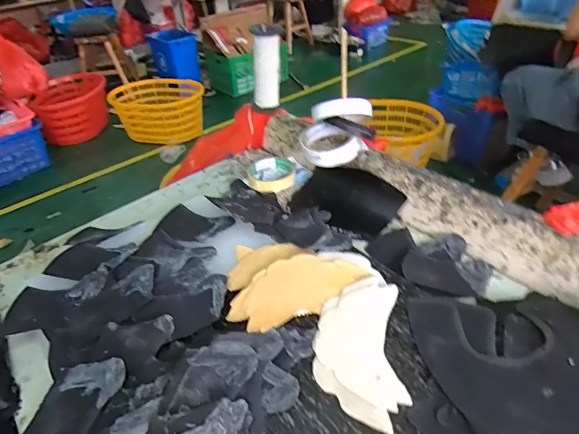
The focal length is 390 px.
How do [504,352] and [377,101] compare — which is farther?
[377,101]

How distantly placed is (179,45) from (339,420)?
8.744ft

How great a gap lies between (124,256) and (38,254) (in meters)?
0.179

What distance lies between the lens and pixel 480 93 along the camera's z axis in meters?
2.054

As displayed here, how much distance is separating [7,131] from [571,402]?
8.986 ft

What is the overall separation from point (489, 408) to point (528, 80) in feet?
4.878

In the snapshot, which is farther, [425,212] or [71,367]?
[425,212]

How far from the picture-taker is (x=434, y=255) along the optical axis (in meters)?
0.540

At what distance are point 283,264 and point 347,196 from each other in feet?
0.684

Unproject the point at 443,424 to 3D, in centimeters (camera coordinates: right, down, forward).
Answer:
(13.6, 18.3, 34.7)

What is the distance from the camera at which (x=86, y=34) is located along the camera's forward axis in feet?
7.667

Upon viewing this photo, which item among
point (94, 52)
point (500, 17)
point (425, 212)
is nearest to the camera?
point (425, 212)

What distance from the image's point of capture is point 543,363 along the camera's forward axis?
1.175 feet

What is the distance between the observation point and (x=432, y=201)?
0.559m

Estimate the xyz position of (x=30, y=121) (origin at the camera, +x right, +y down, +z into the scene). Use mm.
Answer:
(-1450, -538, 2201)

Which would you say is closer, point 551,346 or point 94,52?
point 551,346

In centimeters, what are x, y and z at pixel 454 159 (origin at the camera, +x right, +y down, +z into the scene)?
(91.7, -31.8, 218.8)

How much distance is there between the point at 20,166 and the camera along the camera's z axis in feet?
8.052

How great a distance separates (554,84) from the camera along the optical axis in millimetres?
1313

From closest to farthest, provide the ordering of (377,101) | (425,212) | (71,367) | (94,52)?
1. (71,367)
2. (425,212)
3. (377,101)
4. (94,52)

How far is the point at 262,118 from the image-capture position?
30.30 inches

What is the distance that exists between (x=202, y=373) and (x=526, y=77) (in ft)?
5.265

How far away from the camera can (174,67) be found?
2.560 m
